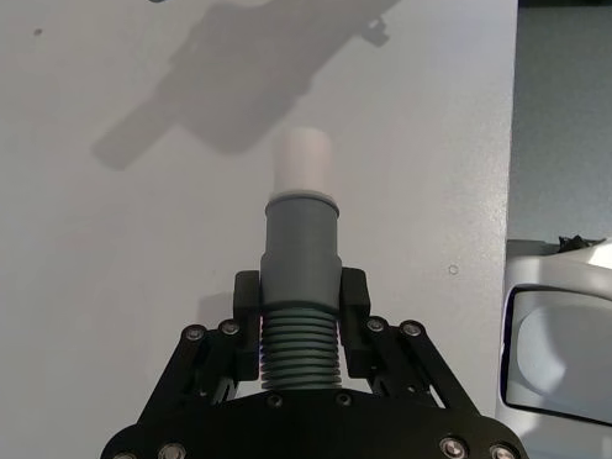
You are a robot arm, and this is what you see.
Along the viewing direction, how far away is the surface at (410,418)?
11.4 cm.
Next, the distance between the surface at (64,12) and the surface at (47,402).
My estimate is 24.4 cm.
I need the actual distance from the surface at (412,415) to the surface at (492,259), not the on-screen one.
14.6 cm
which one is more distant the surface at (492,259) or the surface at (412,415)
The surface at (492,259), I'd say.
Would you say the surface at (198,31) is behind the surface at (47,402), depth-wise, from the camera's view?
Yes.
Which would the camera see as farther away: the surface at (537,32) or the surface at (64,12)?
Probably the surface at (537,32).
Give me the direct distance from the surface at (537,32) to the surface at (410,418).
Estimated: 128.7 cm.
